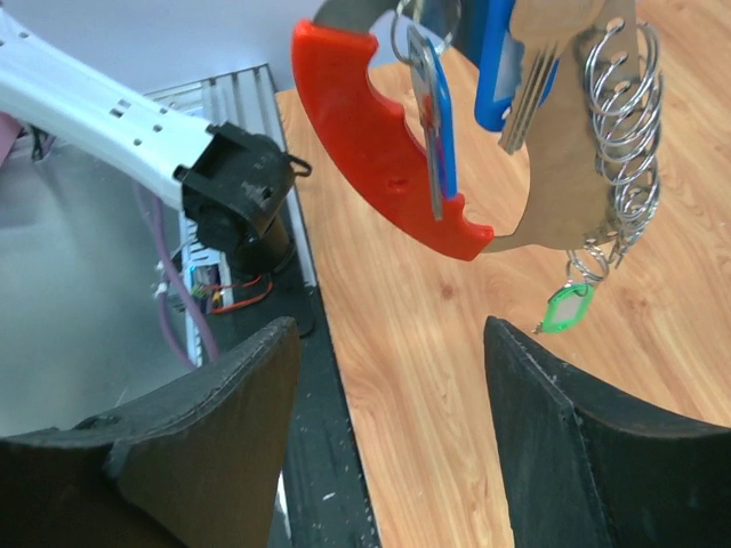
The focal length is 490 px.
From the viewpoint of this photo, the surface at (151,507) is 62 mm away.
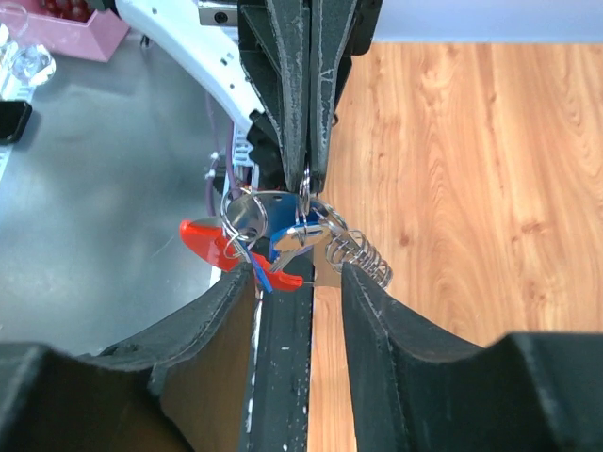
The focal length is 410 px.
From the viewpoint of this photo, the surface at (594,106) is 594 mm away.
